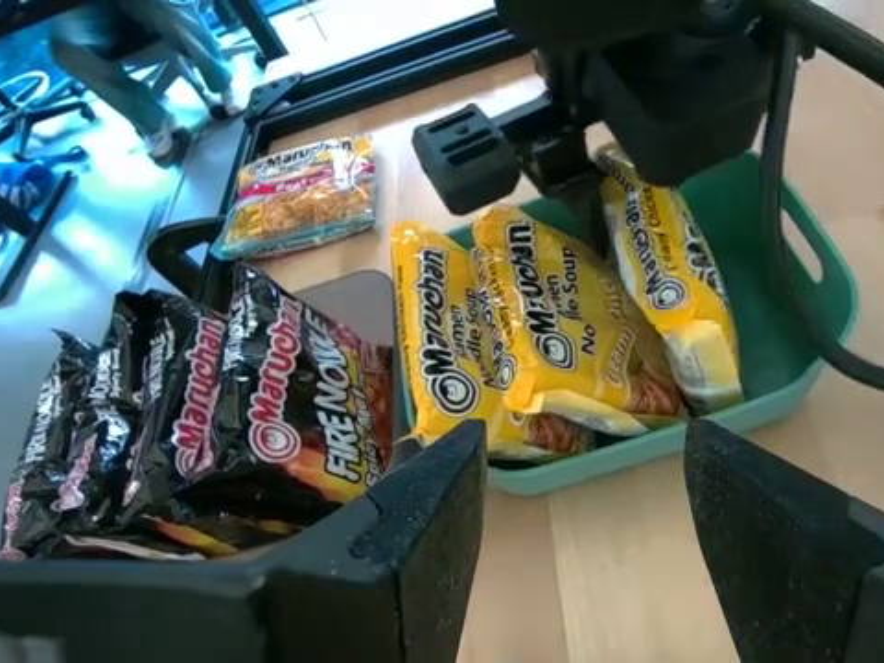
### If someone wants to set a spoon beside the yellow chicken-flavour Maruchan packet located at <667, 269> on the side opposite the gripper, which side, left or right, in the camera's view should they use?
right

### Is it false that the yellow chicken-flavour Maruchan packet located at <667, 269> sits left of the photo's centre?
yes

